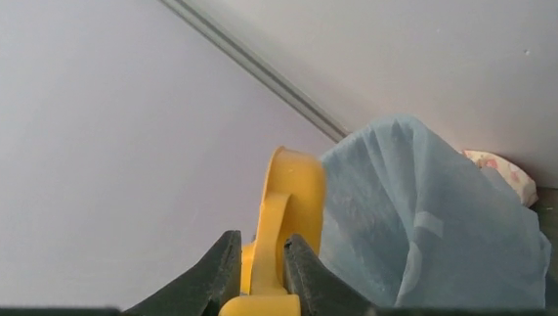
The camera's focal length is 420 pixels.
Estimate depth: the point at (152,108).
772 millimeters
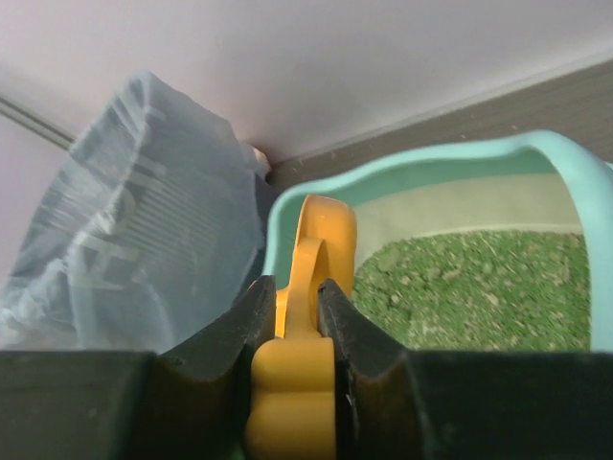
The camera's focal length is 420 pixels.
Estimate depth: the point at (100,215).
318 millimeters
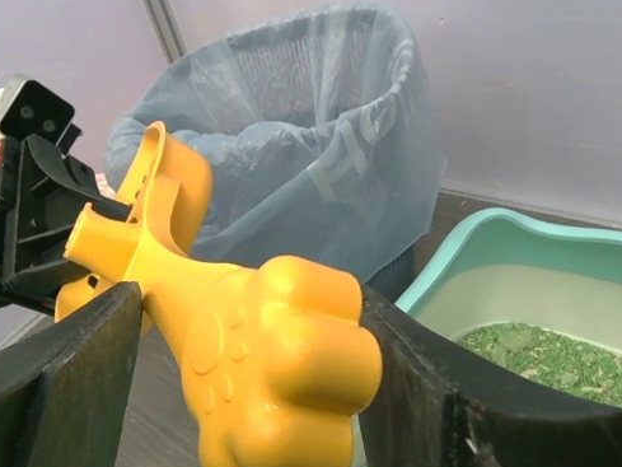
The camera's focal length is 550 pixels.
Estimate depth: the point at (115,355).
119 millimeters
